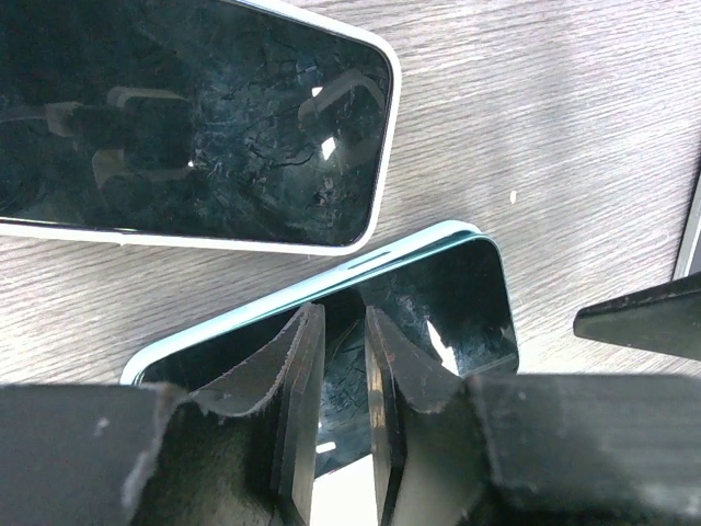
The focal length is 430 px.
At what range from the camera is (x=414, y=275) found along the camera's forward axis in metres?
0.167

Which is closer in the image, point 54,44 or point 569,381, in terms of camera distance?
point 569,381

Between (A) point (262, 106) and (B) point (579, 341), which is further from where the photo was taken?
(B) point (579, 341)

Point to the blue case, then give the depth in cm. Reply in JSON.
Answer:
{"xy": [362, 261], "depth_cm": 16.9}

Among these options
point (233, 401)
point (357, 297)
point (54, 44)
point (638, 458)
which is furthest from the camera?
point (357, 297)

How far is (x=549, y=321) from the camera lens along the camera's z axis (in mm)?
232

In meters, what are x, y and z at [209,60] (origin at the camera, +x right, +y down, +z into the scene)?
(-0.041, -0.058, 0.122)

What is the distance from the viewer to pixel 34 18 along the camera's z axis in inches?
4.08

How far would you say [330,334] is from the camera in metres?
0.161

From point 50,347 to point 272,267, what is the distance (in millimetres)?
74

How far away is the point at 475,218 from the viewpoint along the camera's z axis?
192 millimetres

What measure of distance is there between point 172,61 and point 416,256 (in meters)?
0.104

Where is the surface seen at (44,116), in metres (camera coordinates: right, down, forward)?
(-0.079, -0.038, 0.109)

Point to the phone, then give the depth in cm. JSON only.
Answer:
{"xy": [460, 301], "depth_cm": 17.7}

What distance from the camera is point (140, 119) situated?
0.118 meters

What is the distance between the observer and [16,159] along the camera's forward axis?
109mm

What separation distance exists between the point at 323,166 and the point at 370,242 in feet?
0.134

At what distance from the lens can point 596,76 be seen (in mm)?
202

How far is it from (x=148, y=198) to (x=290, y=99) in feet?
0.172
